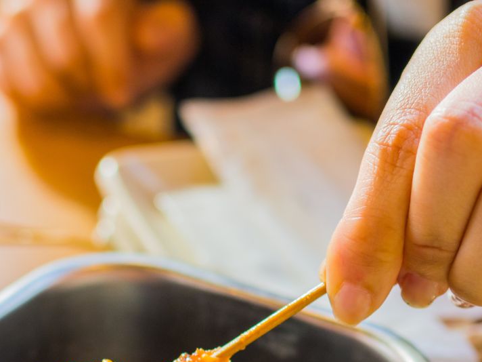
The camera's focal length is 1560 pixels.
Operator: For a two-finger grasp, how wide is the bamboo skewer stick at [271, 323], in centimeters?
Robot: 0.3 cm
